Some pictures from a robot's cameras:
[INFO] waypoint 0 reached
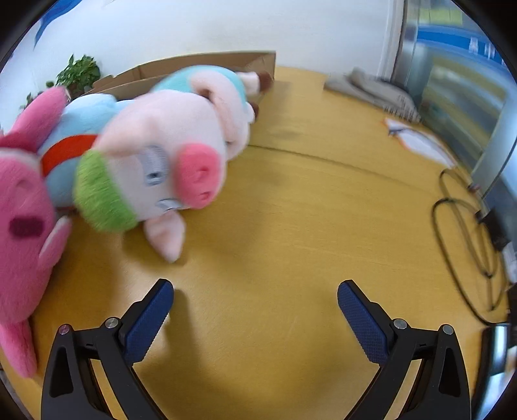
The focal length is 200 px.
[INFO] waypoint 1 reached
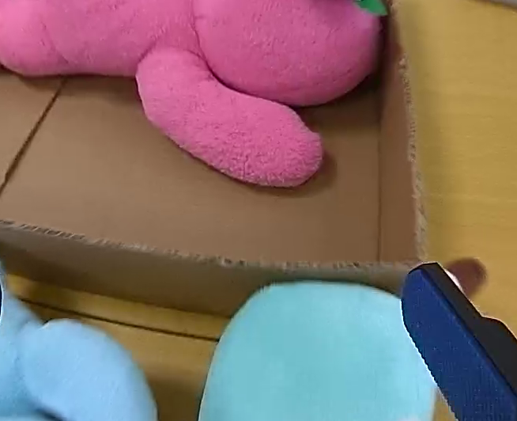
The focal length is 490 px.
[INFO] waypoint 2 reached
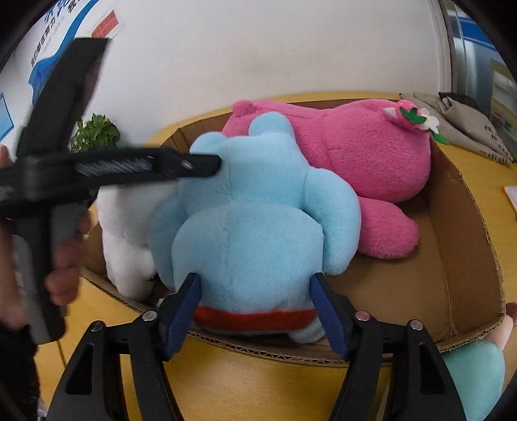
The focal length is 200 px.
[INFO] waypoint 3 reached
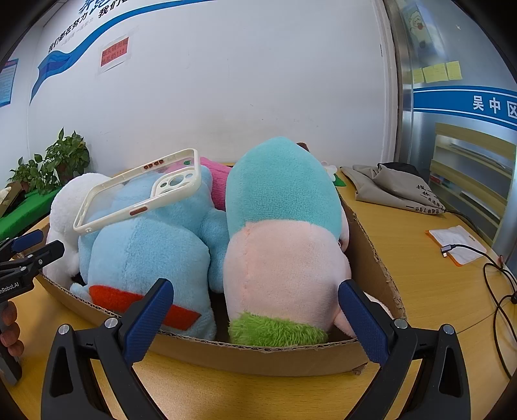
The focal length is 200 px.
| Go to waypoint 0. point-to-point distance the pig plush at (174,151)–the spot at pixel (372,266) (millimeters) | 153 |
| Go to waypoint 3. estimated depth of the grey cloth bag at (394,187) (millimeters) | 435 |
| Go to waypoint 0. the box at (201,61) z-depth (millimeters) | 406 |
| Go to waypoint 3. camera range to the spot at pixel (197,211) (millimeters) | 186 |
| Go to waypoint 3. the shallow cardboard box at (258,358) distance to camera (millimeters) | 92 |
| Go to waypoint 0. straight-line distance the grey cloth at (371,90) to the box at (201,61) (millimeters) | 484 |
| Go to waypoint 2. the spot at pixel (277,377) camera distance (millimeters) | 135 |
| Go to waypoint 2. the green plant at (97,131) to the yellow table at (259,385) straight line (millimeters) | 1286 |
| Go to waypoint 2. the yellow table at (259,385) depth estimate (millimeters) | 133 |
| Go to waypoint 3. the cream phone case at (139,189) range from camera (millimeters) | 171 |
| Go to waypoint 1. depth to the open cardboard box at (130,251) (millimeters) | 204 |
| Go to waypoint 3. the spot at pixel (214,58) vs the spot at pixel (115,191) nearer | spot at pixel (115,191) |
